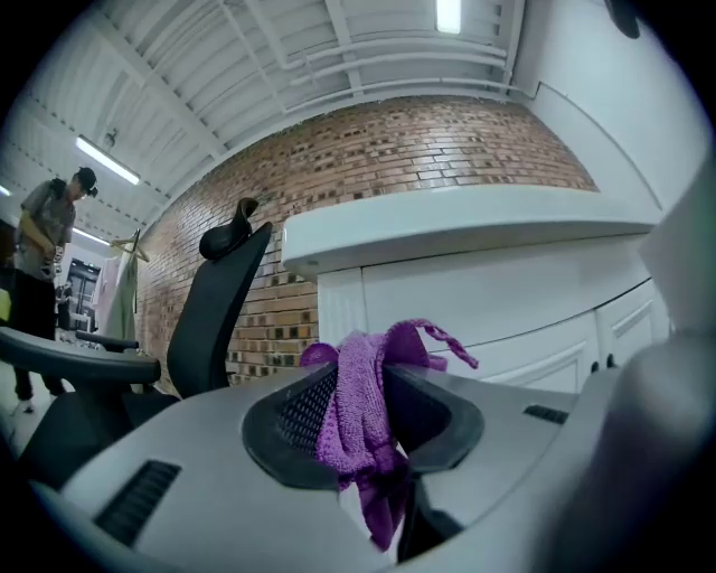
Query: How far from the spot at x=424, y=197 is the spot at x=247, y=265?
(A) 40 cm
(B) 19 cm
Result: (A)
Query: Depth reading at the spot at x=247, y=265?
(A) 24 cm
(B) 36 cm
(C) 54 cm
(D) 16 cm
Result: (B)
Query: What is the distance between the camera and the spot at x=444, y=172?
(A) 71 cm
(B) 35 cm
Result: (A)
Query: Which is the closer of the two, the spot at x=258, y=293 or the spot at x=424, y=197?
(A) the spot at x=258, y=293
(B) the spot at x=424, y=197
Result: (B)
